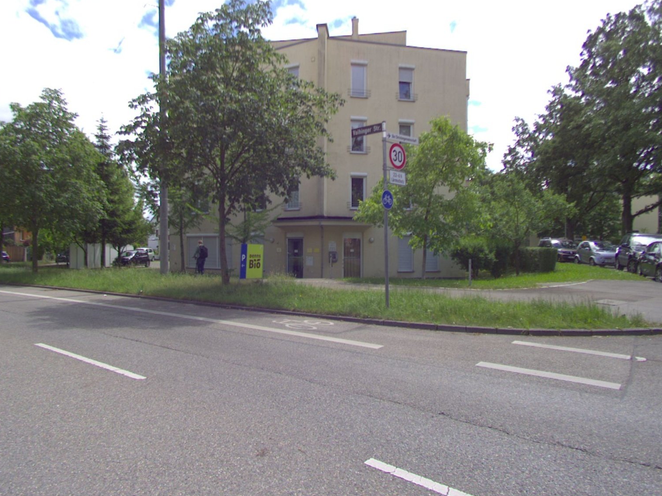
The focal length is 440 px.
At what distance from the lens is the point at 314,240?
22.8 m

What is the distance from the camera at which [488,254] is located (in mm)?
21231

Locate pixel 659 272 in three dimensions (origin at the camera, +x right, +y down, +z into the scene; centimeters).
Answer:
(1094, 80, 1578)

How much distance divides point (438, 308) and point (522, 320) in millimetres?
1487

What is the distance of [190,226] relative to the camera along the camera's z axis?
23.2 meters

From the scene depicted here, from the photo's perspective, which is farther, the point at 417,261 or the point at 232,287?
the point at 417,261

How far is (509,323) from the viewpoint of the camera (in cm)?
844

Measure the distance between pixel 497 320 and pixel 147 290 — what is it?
10.7 m

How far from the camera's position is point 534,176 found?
150 feet

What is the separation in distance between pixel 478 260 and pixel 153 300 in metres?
14.7

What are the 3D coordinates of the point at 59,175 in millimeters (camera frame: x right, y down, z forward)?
(-12874, -3373, 19694)

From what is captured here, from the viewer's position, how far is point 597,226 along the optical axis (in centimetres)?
7251

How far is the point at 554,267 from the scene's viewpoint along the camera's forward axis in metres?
20.6

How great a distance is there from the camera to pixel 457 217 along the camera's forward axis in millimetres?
17820

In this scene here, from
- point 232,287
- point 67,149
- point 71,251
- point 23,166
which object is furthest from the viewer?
point 71,251

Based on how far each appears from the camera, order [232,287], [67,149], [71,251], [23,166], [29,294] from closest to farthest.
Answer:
[232,287] < [29,294] < [23,166] < [67,149] < [71,251]

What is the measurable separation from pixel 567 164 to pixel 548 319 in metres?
46.9

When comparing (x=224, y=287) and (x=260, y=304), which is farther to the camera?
(x=224, y=287)

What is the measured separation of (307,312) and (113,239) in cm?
2141

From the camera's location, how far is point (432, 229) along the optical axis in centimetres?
1620

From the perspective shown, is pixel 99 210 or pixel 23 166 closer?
pixel 23 166

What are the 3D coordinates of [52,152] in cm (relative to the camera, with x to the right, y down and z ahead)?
(-1252, -418, 1855)

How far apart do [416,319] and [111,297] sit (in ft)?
33.4
